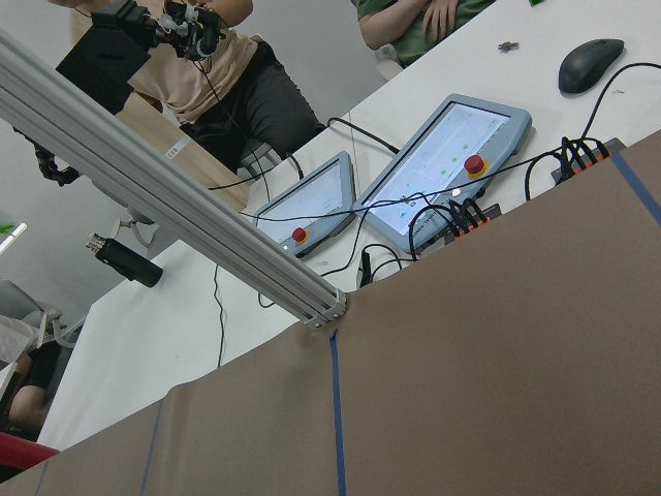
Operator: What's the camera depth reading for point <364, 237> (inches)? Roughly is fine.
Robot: Maybe 35 in.
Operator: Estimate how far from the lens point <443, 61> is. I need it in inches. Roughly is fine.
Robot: The depth is 42 in.
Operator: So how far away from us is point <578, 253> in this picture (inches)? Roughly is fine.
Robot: It's about 19 in away.
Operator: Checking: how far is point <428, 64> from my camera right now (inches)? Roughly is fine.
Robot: About 43 in from the camera.
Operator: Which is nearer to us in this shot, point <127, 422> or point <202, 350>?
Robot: Point <127, 422> is closest.
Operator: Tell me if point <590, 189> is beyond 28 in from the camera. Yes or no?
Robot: No.
